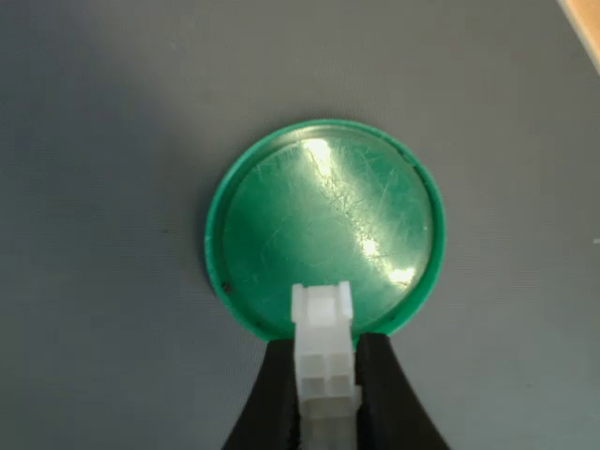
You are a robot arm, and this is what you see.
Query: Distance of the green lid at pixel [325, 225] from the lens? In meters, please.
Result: 0.203 meters
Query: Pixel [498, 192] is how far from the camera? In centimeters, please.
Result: 21.2 centimeters
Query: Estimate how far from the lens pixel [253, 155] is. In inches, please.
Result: 7.5 inches
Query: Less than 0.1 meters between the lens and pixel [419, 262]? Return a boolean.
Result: false
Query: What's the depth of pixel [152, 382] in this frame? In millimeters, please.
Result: 210 millimeters
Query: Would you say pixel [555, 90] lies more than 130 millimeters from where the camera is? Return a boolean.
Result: true
